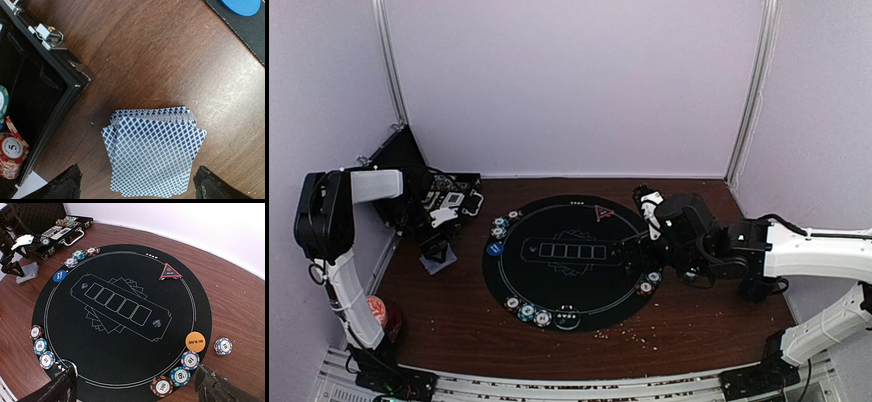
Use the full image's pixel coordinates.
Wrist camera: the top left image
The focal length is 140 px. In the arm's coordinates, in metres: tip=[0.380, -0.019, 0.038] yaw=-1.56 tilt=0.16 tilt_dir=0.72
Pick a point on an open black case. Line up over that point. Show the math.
Open black case: at (45, 95)
Spot straight below the gripper: (139, 167)
Error right in the image ≈ -0.084 m
Error up in the image ≈ 0.054 m
Image right, in the arm's axes = (cos(yaw), sin(yaw)) = (cos(-1.56), sin(-1.56)) = (0.011, -1.000)
Image up, in the arm's axes = (-sin(yaw), cos(yaw)) = (1.000, 0.011)
Move = error right × image right + error up × image up = -0.084 × (0.011, -1.000) + 0.054 × (1.000, 0.011) = (0.053, 0.085) m
New position = tip + move = (0.380, -0.019) + (0.053, 0.085) = (0.433, 0.066) m
Distance to move = √(0.053² + 0.085²) = 0.100 m
Lined up to begin with (within 0.02 m)? 0.100 ≥ 0.02, so no
